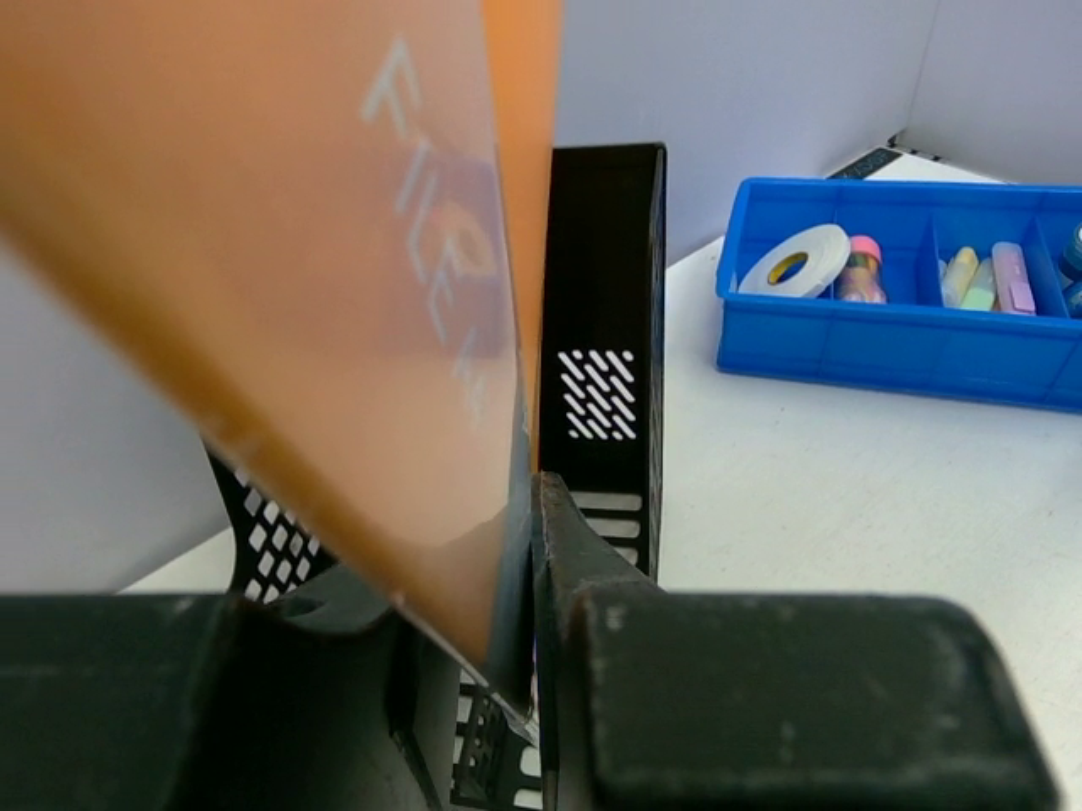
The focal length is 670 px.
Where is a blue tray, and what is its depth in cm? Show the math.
Position in the image: (907, 345)
Edge pixels: (717, 283), (1063, 298)
Size in the image = √((1063 - 717)² + (298 - 283)²) = 346 px
True size ≈ 26.7 cm
Distance = focal length × true size / size in the image = 670 × 26.7 / 346 = 51.7 cm
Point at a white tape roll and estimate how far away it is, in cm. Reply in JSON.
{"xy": [820, 245], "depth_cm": 58.7}
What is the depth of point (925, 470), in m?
0.49
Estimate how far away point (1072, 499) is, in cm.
45.7
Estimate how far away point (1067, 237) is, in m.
0.57
